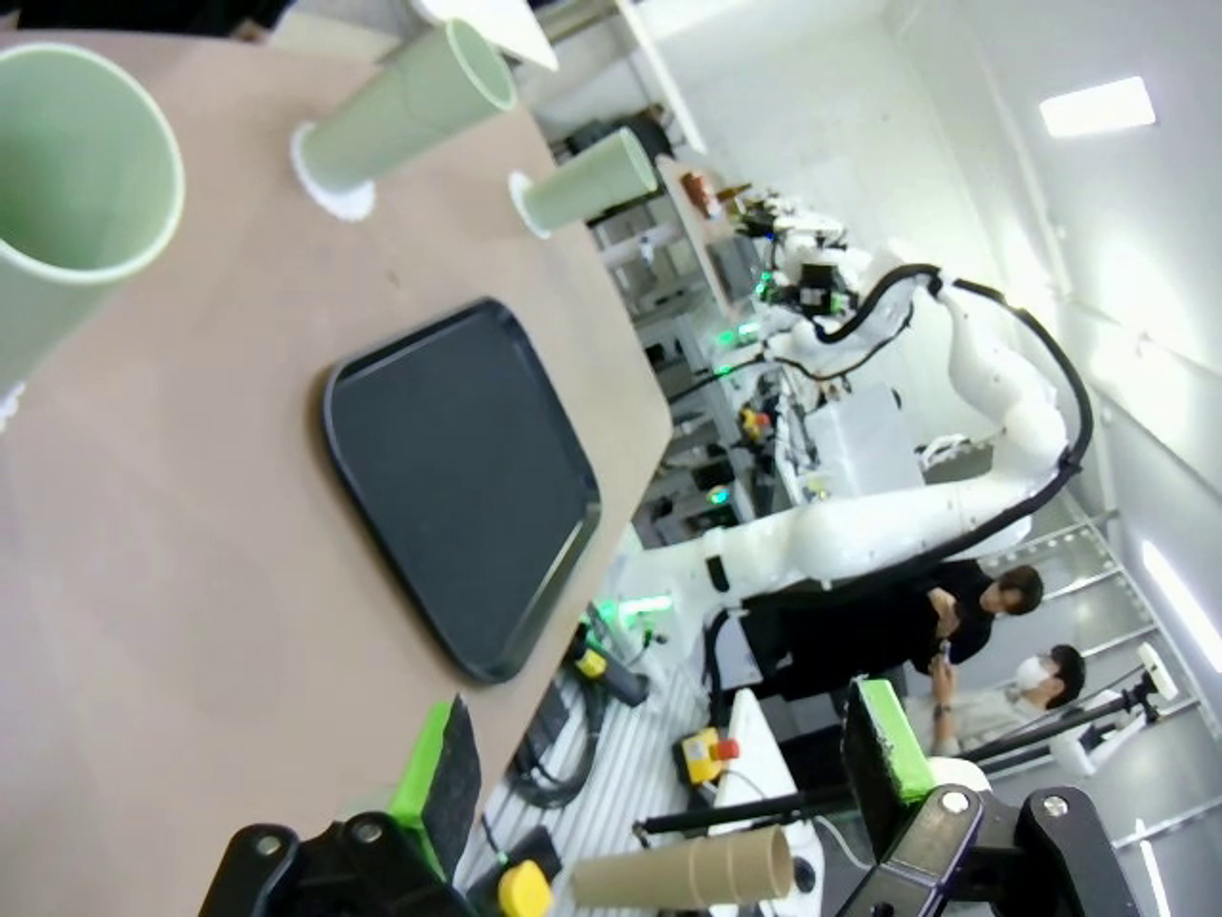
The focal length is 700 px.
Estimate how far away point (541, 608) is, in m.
0.588
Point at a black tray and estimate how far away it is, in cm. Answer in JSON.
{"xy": [464, 469], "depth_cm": 56.4}
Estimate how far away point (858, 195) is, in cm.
455.9
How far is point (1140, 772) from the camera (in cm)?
226.2
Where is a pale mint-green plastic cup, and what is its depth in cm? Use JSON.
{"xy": [447, 81], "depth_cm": 42.1}
